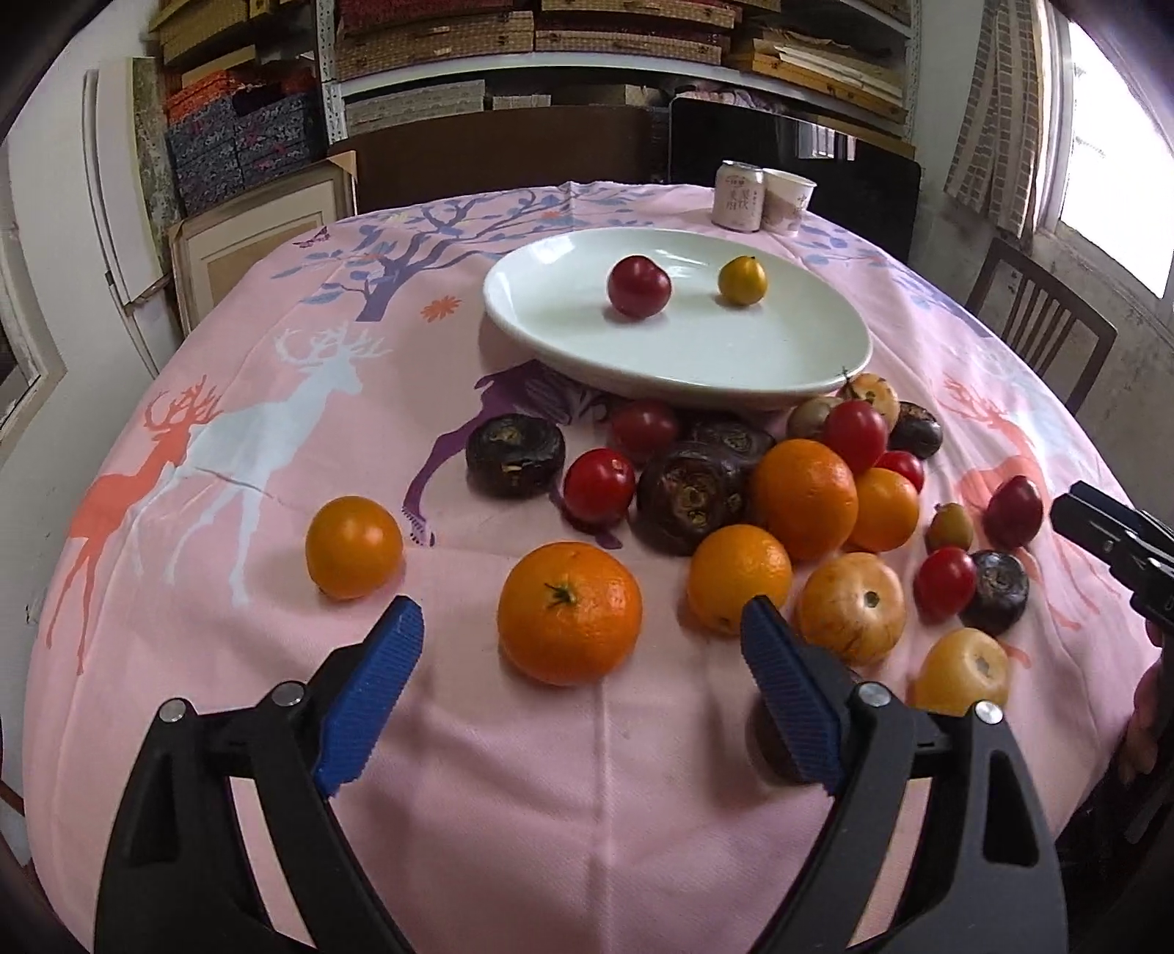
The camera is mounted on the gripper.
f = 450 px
Input: Pulled directly away from the camera, would the paper cup lead the way ahead of the round orange-yellow fruit at pixel (739, 564)?
A. no
B. yes
Output: B
Input: Counting pixel columns from the left edge, does the paper cup come before the middle column?
A. no
B. yes
Output: A
Input: Which way, left or right in the image, would the paper cup be shoved if the dark purple fruit at pixel (515, 455) were pushed straight into it?
A. right
B. left
Output: A
Input: Drawing a vertical line through the dark purple fruit at pixel (515, 455), how many of the round orange-yellow fruit at pixel (739, 564) and the dark purple fruit at pixel (515, 455) lie strictly to its right in the picture: one or none?
A. one
B. none
Output: A
Input: Dragging both straight at the camera, does the dark purple fruit at pixel (515, 455) reach it before the paper cup?
A. yes
B. no
Output: A
